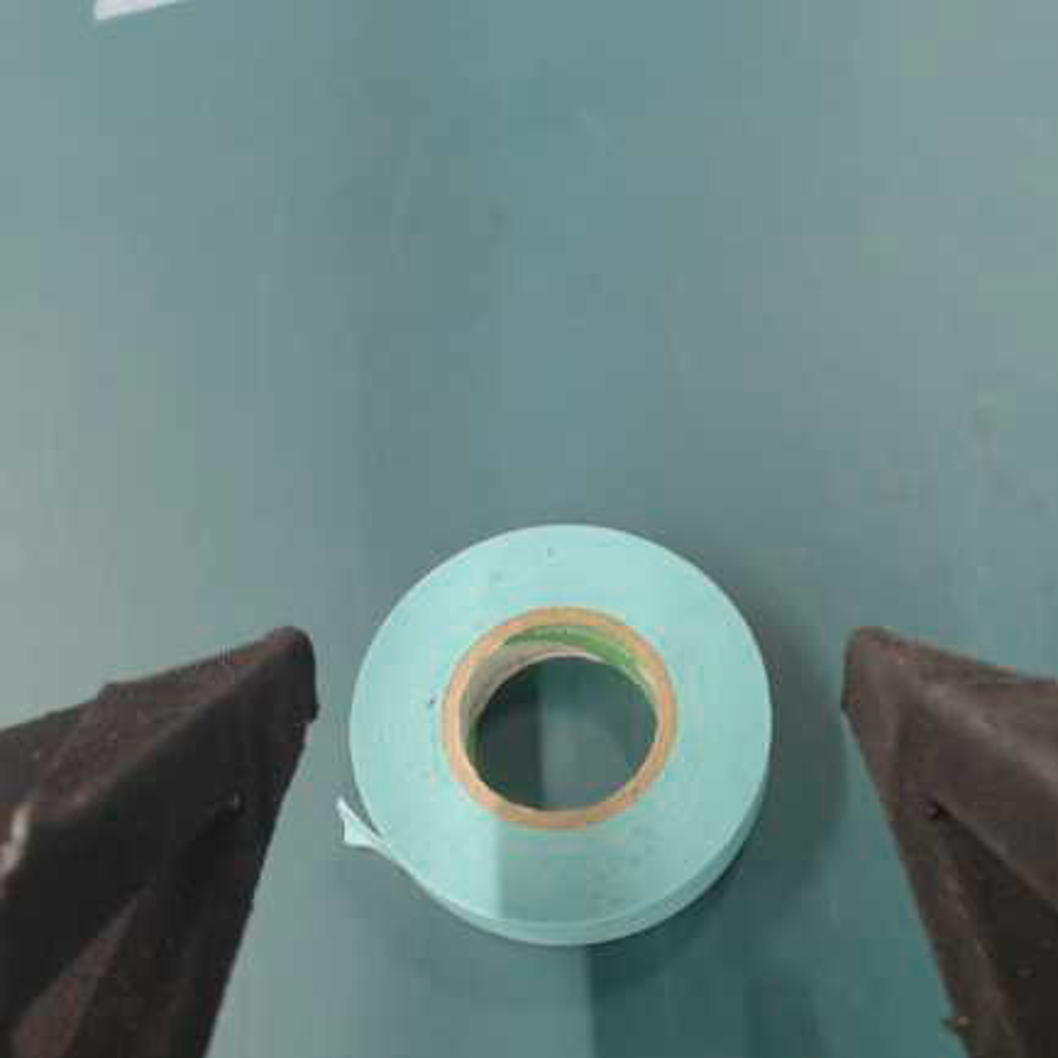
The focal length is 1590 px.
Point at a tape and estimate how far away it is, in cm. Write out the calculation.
Location: (604, 868)
Opposite edges: (533, 942), (585, 527)
Apparent size = √((585 - 533)² + (942 - 527)²) = 418 px
True size ≈ 5.4 cm
Depth = focal length × true size / apparent size = 1590 × 5.4 / 418 = 20.5 cm
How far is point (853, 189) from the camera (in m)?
0.241
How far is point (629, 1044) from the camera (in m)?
0.195
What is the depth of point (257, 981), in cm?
20.3
